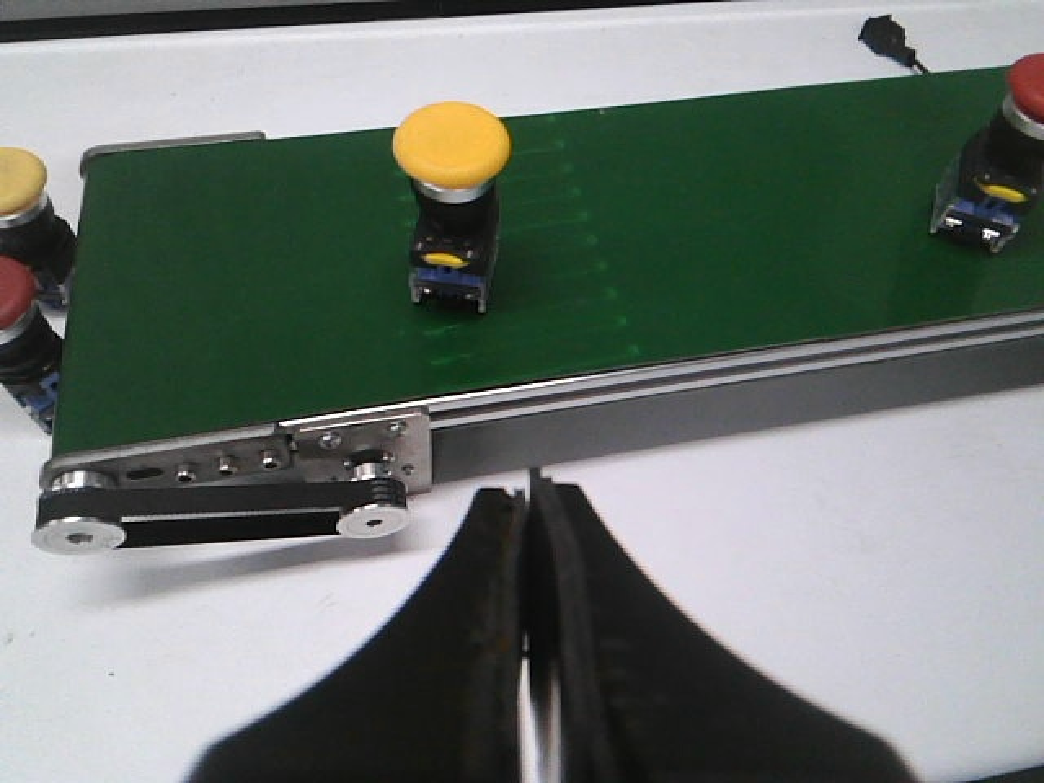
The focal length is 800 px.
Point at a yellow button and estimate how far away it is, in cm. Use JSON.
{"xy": [451, 145], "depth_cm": 26.4}
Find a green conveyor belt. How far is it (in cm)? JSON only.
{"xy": [679, 229], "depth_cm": 34.8}
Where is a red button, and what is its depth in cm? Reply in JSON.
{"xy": [17, 278], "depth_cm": 30.7}
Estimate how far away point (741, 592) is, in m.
0.33
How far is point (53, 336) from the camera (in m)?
0.33
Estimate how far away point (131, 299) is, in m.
0.31
